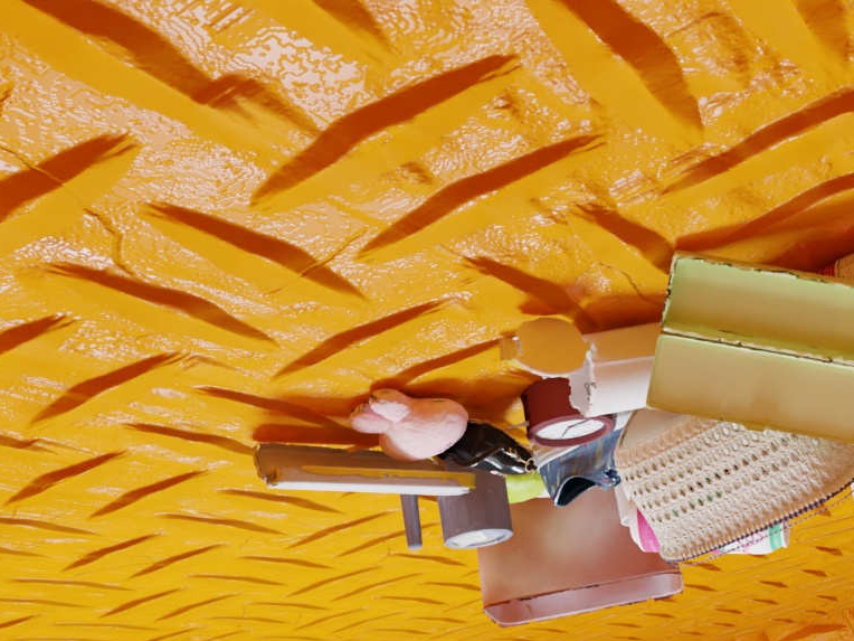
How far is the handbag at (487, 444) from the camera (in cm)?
105.8
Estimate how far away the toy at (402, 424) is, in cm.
101.0
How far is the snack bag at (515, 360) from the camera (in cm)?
94.7
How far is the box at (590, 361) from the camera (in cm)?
91.6
